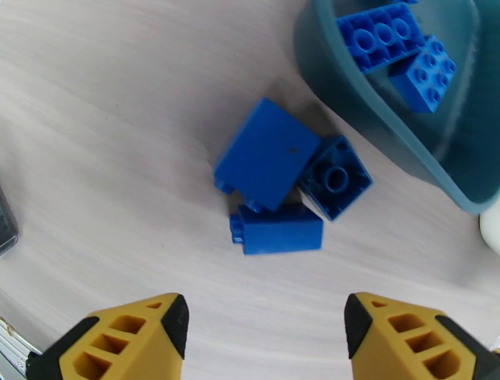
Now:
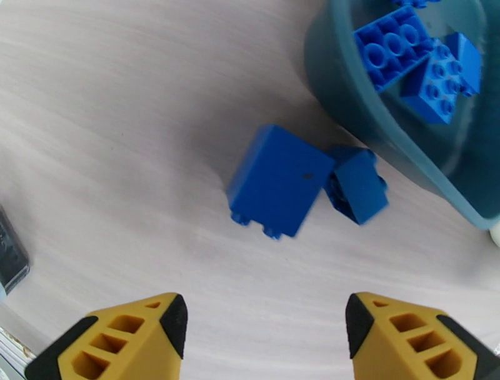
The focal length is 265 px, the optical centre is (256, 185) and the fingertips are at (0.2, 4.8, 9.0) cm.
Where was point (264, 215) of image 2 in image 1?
[247, 186]
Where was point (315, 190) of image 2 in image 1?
[298, 165]
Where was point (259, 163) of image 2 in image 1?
[245, 133]
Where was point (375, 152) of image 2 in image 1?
[361, 134]
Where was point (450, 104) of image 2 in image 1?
[437, 93]
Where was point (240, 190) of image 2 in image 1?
[224, 157]
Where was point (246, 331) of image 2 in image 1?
[228, 313]
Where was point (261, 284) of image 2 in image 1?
[245, 263]
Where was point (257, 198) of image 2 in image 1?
[241, 167]
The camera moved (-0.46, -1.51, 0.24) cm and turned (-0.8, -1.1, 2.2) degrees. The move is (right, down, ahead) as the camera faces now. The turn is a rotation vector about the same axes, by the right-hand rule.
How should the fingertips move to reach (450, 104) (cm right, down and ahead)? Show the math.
In image 1: (437, 93)
Lens distortion: too large to triangulate
Estimated depth: about 12.2 cm
Right of the camera: about 12.1 cm
Down from the camera: about -5.0 cm
Offset = (right, down, depth) - fingertips = (12.1, -5.0, 12.2) - (0.2, 4.8, 9.0) = (11.9, -9.8, 3.2) cm
Between the fingers? no
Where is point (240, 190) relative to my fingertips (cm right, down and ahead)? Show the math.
In image 1: (224, 157)
Lens distortion: small
With the camera's turn undone = (224, 157) rotated by (0.8, 1.1, -2.2) degrees = (228, 154)
Disparity in y = 154 - 190 = -36 px
Pixels from centre = 154 - 185 = -31 px
Depth = (focal length * move down - pixels from centre * move ahead) / disparity = (265 * (-1.51) - (-31) * 0.24) / (-36) = (-400.15 - (-7.44)) / (-36) = -392.71 / (-36) = 10.9 cm
Right of the camera = (x - centre x) * depth / focal length = (240 - 256) * 10.9 / 265 = -0.7 cm
Down from the camera = (y - centre y) * depth / focal length = (190 - 185) * 10.9 / 265 = 0.2 cm
Offset = (right, down, depth) - fingertips = (-0.7, 0.2, 10.9) - (0.2, 4.8, 9.0) = (-0.9, -4.6, 1.9) cm
Between the fingers? no
